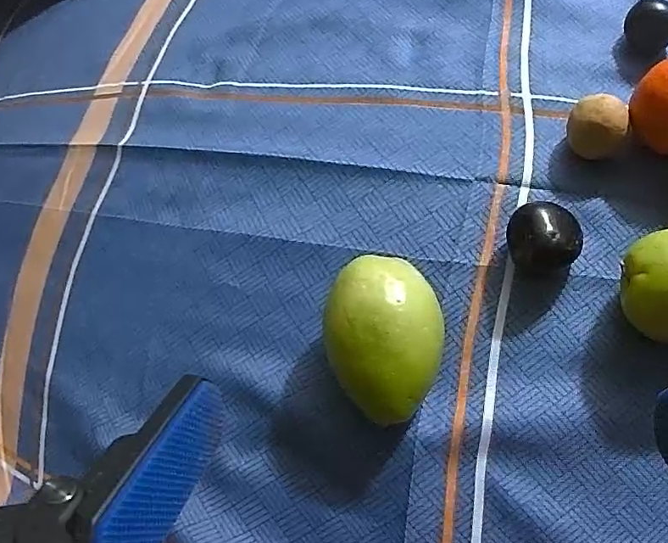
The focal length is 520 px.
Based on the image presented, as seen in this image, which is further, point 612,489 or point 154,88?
point 154,88

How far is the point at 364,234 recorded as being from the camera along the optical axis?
0.20 m

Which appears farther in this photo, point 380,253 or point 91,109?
point 91,109

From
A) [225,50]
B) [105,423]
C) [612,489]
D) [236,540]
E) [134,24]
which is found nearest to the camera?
[612,489]

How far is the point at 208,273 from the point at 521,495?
0.473 feet

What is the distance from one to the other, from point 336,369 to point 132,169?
0.15 m

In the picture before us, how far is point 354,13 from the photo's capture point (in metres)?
0.23

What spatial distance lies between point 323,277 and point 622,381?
0.11m

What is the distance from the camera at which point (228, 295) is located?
8.05 inches

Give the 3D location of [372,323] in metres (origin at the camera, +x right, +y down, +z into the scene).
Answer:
(0.011, 0.015, 0.150)

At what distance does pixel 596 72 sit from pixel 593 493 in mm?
168

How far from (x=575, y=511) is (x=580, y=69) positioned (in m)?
0.17

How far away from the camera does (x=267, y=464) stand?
0.18 m

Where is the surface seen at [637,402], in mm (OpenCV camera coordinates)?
(98, 46, 147)

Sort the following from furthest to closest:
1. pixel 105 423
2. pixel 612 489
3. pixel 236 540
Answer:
pixel 105 423
pixel 236 540
pixel 612 489

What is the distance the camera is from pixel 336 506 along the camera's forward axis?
0.546 ft

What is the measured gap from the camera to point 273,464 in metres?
0.18

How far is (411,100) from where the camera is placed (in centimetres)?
20.9

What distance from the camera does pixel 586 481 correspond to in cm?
14.5

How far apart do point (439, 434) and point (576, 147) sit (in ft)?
0.38

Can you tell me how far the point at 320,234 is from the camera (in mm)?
201

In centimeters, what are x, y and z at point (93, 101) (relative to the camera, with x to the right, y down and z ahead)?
(-14.5, -9.4, 27.2)

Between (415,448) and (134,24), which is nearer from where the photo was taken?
(415,448)
